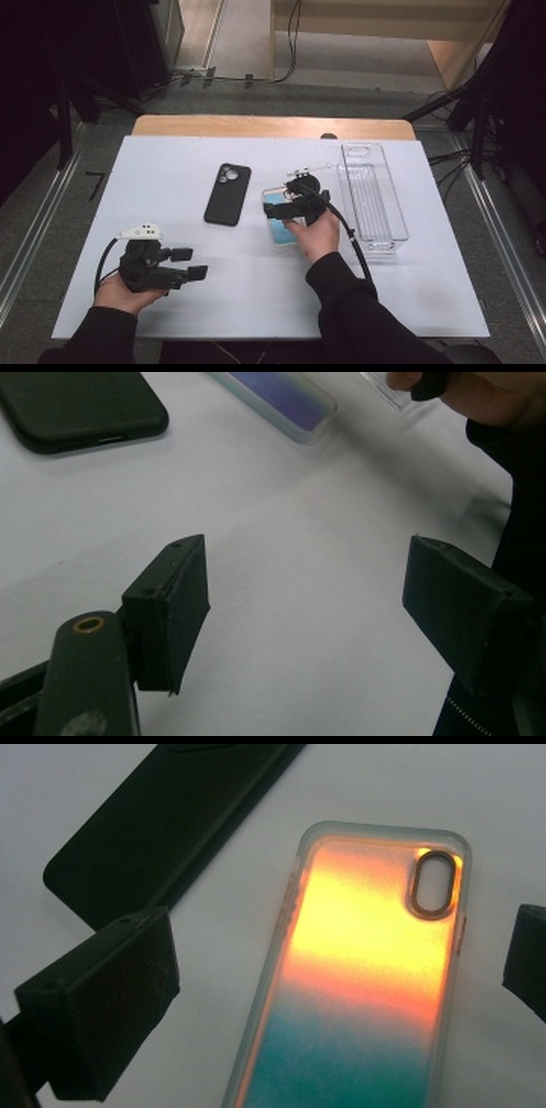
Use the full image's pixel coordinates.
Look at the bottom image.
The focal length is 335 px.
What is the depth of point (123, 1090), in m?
0.139
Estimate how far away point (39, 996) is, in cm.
5.2
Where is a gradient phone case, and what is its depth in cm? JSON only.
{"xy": [361, 976], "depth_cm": 13.6}
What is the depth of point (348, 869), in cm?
15.4
